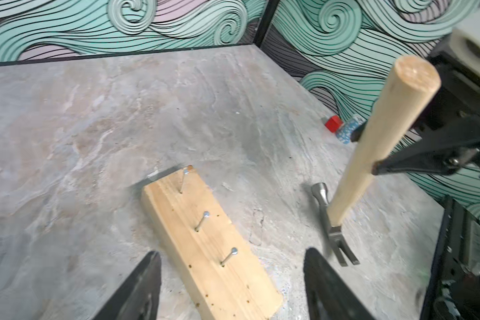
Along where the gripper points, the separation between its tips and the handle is 9 cm.
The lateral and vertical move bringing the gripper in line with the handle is 13 cm to the right and 4 cm up.
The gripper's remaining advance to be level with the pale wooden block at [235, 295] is 8 cm.
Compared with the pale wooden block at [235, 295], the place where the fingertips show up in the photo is higher.
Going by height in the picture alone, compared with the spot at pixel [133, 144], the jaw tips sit lower.
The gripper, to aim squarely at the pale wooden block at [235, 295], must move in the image down.
